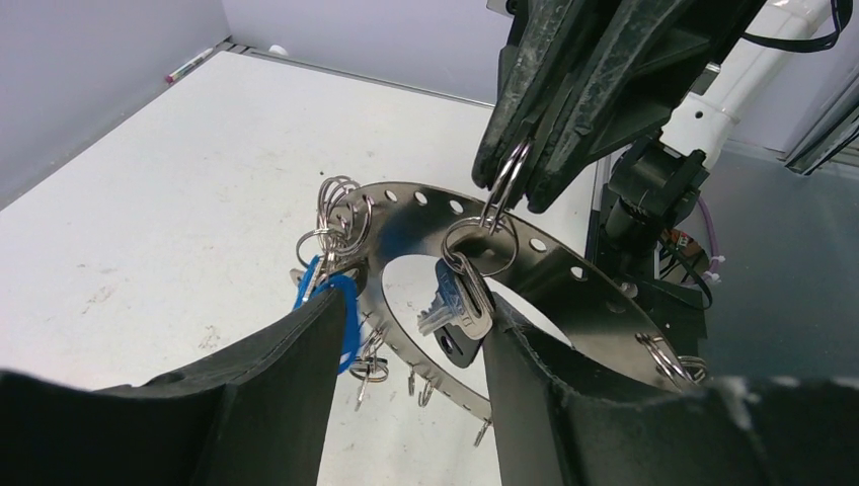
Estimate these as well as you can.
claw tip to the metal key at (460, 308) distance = 0.02 m
